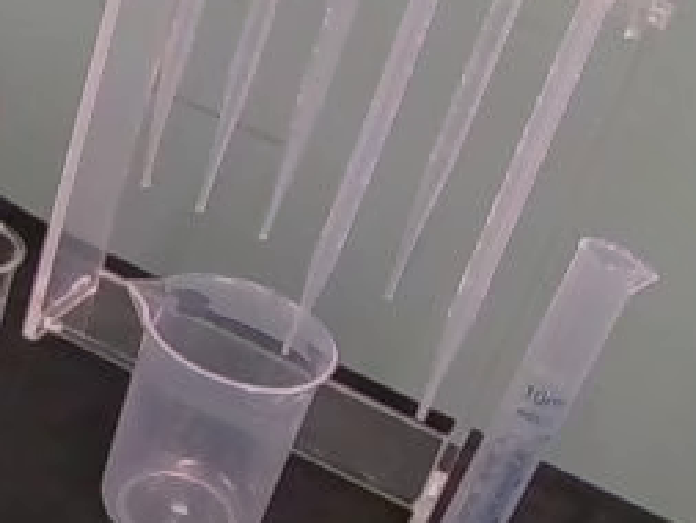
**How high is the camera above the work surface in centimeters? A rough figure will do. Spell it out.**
twenty-two centimetres

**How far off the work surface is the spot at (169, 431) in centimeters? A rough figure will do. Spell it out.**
four centimetres

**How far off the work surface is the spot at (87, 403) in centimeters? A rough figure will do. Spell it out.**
zero centimetres

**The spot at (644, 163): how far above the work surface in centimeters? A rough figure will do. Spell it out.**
six centimetres

